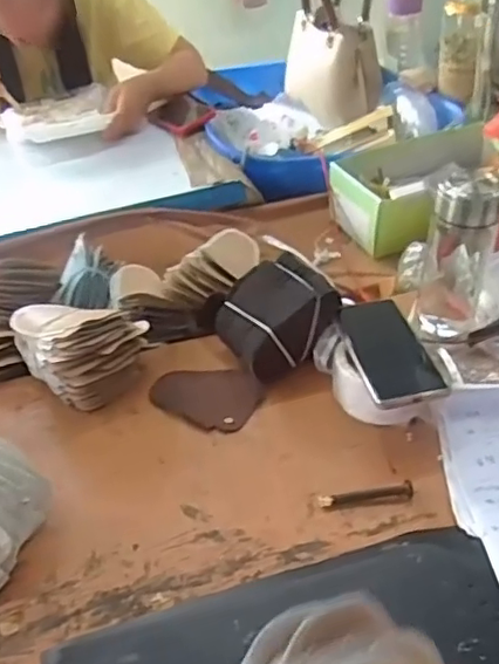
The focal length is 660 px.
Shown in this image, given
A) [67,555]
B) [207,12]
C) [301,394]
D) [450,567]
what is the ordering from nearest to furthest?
[450,567] < [67,555] < [301,394] < [207,12]

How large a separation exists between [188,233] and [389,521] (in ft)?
1.895

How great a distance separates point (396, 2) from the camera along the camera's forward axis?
4.633ft

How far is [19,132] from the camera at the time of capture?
4.044 ft

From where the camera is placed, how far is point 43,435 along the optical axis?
718mm

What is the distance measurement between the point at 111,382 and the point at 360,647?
0.543 meters

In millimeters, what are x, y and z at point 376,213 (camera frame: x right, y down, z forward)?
(185, -171, 966)

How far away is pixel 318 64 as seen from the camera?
141.9 centimetres

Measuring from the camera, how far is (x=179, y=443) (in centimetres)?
68.6

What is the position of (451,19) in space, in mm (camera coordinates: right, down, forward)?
(365, -561, 1219)

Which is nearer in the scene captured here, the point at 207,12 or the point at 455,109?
the point at 455,109

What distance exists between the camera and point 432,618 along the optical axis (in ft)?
1.556

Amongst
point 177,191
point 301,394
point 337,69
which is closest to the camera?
point 301,394

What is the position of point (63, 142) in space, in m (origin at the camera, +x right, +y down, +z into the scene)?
(-0.336, -0.341, 1.221)

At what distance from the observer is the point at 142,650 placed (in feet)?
1.583

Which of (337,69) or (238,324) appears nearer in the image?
(238,324)

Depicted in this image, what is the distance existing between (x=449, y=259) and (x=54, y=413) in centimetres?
46.9

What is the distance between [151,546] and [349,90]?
1099 millimetres

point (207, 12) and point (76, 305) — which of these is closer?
point (76, 305)

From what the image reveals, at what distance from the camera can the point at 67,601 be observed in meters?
0.545

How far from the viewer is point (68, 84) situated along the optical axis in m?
1.447

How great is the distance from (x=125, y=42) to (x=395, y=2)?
56.9 centimetres

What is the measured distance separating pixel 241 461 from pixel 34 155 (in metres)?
0.800
